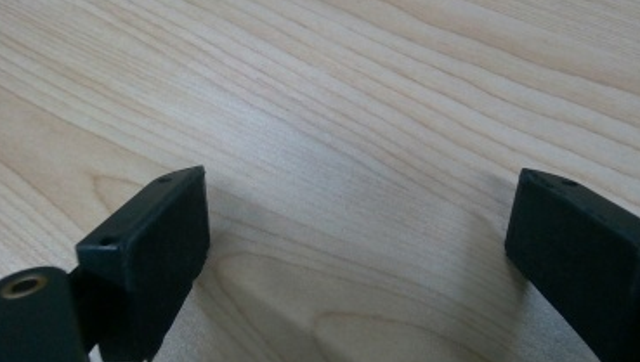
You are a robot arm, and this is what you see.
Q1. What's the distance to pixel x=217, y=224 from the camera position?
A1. 10.8 cm.

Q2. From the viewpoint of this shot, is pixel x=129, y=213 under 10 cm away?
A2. Yes.

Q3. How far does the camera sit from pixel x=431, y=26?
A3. 14.4 cm.

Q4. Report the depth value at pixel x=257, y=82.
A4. 13.1 cm.

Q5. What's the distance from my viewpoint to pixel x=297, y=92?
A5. 12.9 cm.

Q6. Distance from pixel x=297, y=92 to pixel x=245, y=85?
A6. 1.8 cm.

